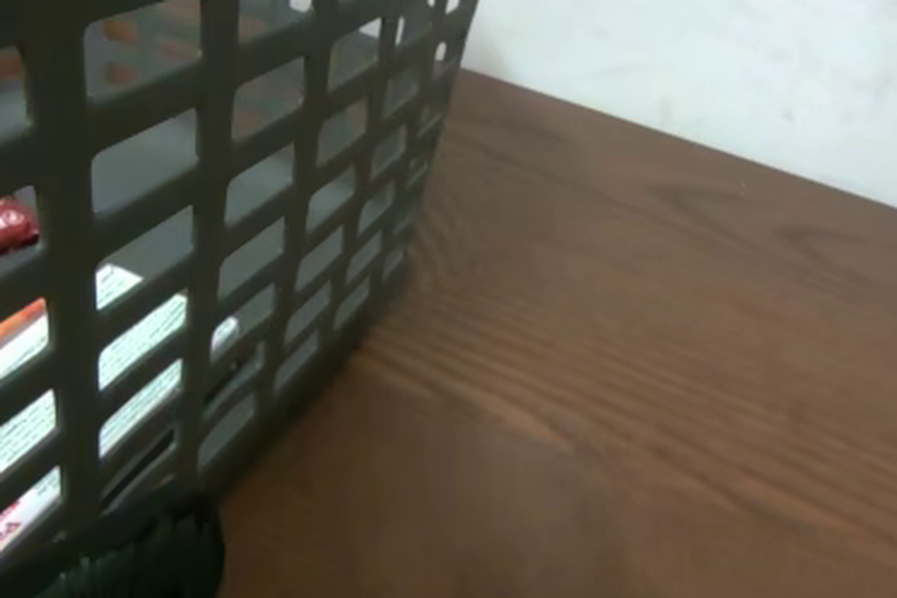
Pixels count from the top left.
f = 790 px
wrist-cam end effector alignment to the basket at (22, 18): left by 2.9 inches; up by 2.1 inches
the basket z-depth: 4.2 inches
